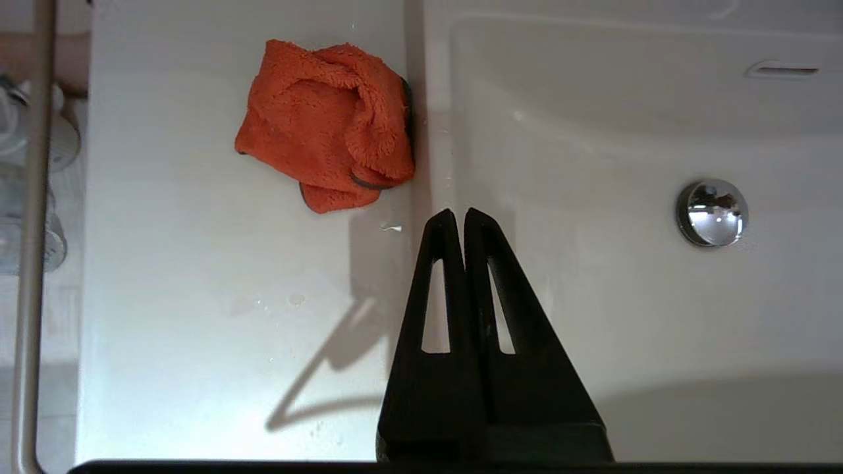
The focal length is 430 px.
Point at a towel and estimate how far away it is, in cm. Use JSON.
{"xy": [328, 124], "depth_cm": 27.8}
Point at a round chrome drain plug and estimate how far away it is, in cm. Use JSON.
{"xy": [711, 211], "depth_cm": 40.4}
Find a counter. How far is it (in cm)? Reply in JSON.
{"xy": [197, 297], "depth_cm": 28.6}
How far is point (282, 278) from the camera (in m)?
0.297
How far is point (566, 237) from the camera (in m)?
0.378
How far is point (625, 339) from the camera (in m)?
0.372
